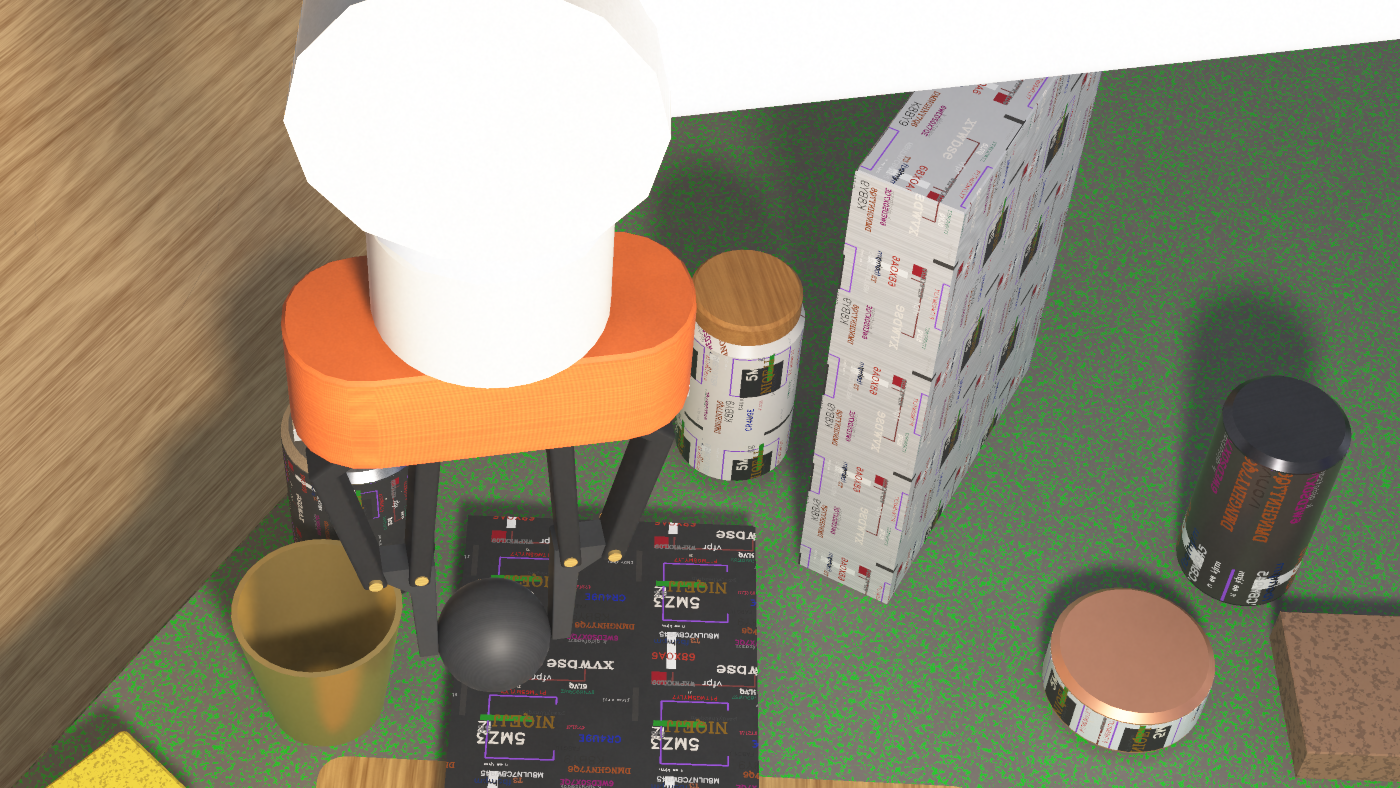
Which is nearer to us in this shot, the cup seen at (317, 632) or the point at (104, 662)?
cup seen at (317, 632)
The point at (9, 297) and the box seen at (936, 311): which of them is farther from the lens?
point at (9, 297)
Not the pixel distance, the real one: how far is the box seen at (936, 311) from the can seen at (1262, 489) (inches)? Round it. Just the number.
9
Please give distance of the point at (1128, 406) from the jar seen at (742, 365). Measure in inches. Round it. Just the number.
10
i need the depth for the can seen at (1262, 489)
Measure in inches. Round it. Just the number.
47
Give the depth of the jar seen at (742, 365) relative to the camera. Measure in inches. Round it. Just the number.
48
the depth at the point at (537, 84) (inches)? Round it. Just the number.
22
